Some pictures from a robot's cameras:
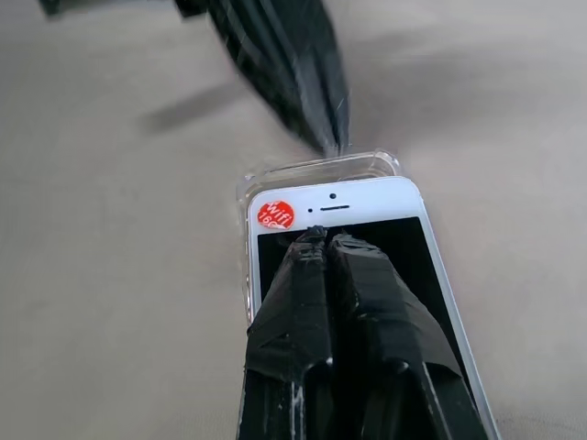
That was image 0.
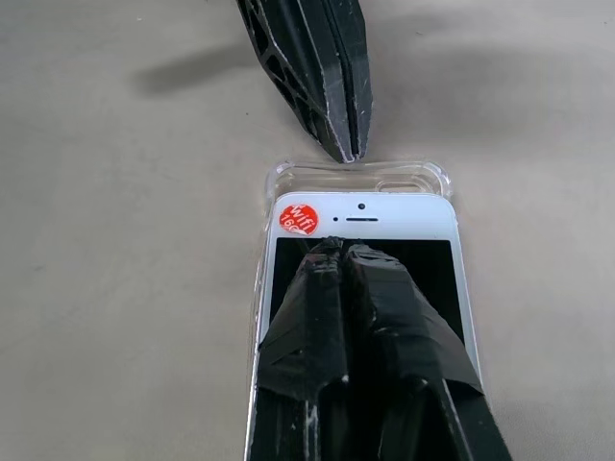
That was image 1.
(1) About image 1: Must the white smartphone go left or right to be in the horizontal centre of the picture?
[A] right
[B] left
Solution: [B] left
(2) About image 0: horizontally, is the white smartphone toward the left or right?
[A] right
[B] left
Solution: [A] right
